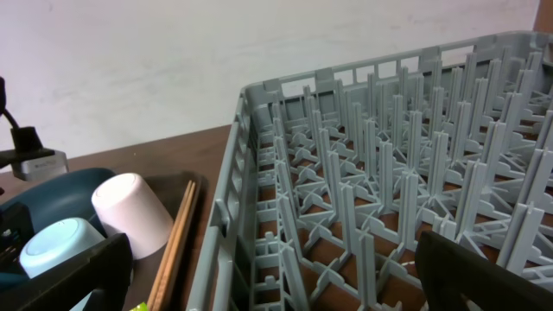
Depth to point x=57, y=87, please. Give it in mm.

556

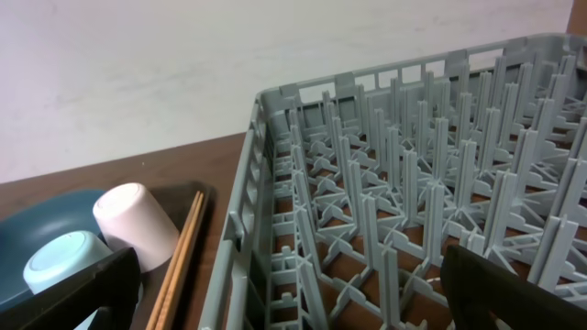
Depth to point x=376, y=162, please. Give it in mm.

415

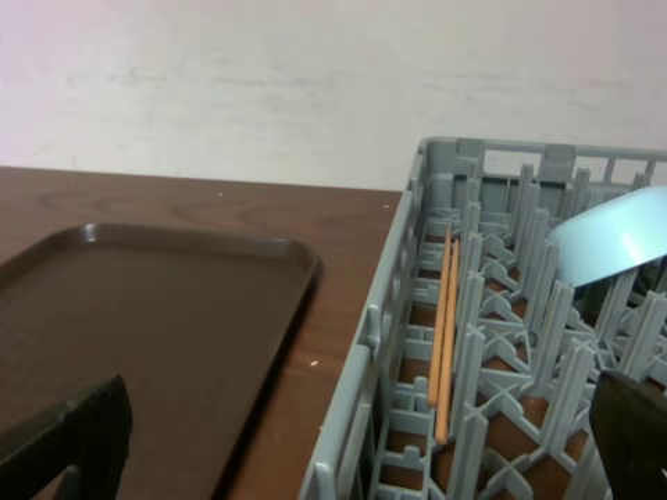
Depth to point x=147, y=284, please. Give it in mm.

438

